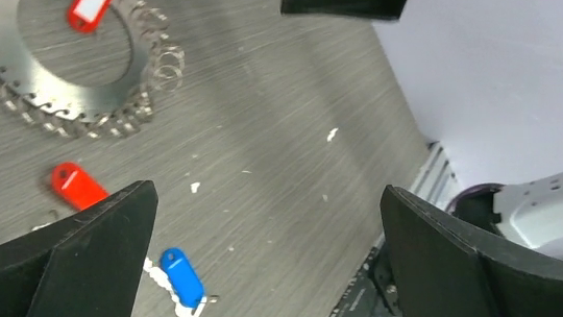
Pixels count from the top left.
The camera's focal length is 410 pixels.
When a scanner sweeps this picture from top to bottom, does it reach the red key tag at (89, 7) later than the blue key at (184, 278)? No.
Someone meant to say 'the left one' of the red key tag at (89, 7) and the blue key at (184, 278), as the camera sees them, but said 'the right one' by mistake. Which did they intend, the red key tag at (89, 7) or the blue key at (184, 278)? The red key tag.
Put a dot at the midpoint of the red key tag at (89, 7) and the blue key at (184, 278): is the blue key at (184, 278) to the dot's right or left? Right.
